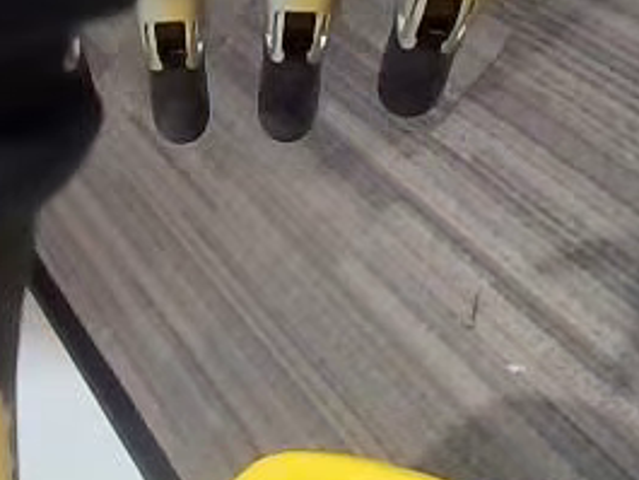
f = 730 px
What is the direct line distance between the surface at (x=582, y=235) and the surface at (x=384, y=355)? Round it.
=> 7 inches
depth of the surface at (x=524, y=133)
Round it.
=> 27 inches
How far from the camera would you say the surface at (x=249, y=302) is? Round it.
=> 31 inches
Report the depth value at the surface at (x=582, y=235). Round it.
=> 25 inches
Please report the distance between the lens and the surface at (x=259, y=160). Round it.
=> 32 inches
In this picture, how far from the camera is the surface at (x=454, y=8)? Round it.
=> 6 inches
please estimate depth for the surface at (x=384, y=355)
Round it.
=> 27 inches
